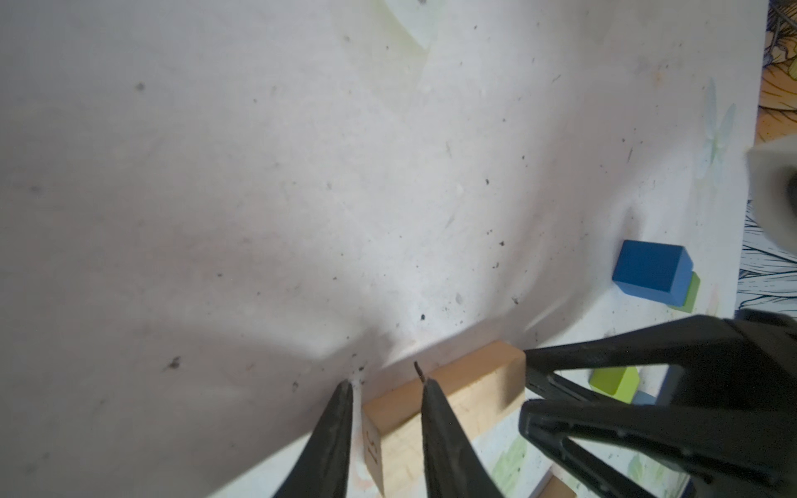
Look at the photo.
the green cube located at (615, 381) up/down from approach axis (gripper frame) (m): 0.07 down
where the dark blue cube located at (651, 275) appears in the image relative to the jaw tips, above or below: above
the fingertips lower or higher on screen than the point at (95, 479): higher
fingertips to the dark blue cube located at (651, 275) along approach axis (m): 0.09
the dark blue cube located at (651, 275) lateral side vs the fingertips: right
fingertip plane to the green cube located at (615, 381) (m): 0.06
